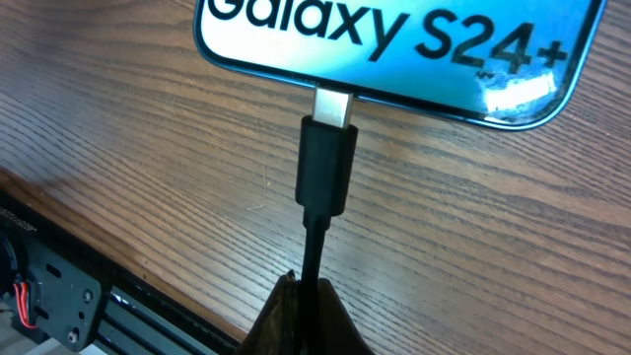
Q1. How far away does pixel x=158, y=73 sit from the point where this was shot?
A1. roughly 0.232 metres

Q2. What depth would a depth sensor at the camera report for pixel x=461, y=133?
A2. roughly 0.186 metres

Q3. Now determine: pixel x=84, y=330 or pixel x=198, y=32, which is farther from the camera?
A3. pixel x=84, y=330

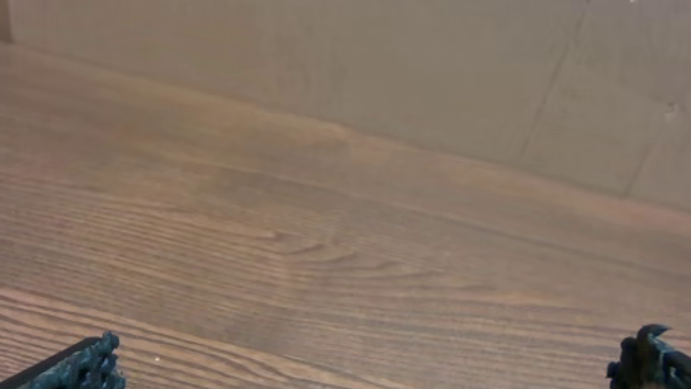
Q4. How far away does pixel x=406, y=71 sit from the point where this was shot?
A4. roughly 0.584 metres

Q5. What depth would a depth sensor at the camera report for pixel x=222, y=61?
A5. roughly 0.605 metres

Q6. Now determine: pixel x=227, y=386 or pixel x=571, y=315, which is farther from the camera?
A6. pixel x=571, y=315

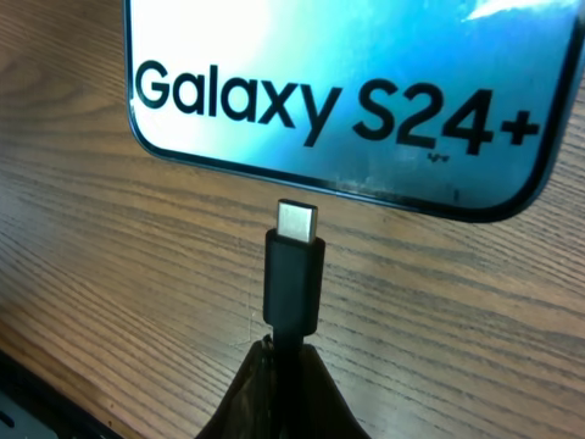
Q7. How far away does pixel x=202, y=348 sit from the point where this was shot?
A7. roughly 0.242 metres

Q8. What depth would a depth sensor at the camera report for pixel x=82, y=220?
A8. roughly 0.266 metres

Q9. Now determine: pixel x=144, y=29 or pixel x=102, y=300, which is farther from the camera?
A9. pixel x=102, y=300

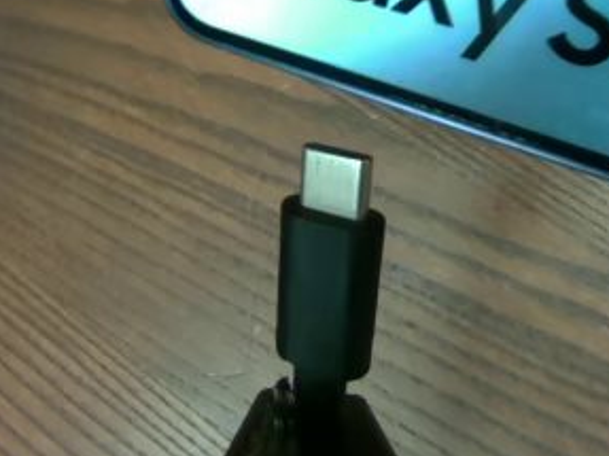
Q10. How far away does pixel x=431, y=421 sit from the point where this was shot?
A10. roughly 0.226 metres

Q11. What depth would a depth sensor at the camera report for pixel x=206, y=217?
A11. roughly 0.248 metres

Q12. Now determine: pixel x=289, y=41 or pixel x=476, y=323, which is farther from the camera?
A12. pixel x=476, y=323

